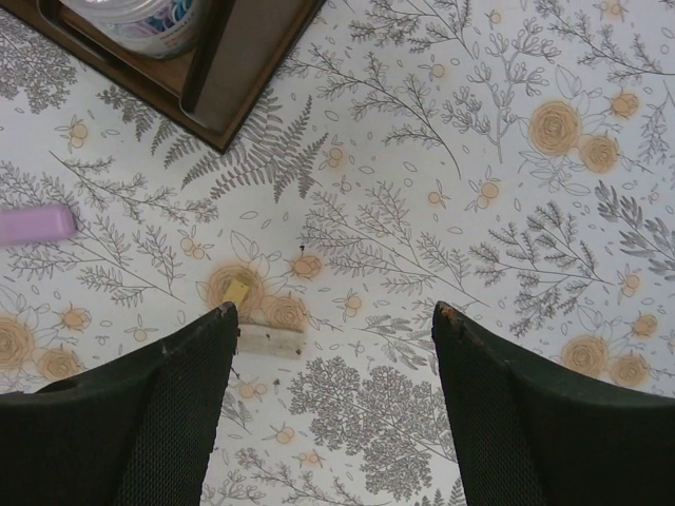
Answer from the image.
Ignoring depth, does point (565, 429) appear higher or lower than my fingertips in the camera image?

lower

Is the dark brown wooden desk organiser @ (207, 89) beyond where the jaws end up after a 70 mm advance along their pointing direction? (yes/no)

yes

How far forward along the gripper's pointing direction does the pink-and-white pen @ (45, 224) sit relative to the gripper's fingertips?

110 mm

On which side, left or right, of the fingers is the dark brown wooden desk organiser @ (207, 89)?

left

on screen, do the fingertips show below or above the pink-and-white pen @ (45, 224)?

below

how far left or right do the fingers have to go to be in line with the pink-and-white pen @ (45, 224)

left by 193 mm

